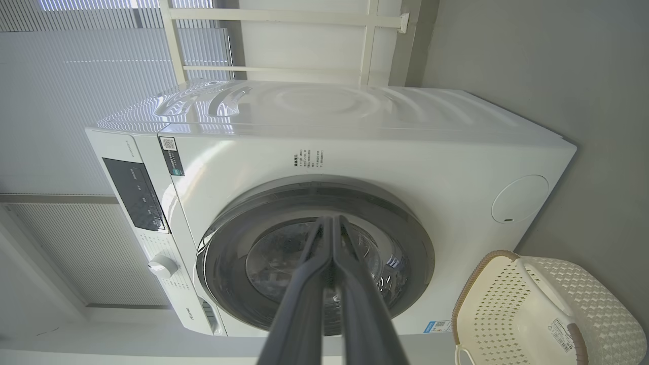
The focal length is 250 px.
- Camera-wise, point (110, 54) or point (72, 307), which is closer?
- point (110, 54)
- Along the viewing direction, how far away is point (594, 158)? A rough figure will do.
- 36 centimetres
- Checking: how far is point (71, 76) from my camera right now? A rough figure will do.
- 94 centimetres
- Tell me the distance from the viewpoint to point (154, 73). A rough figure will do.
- 95 centimetres
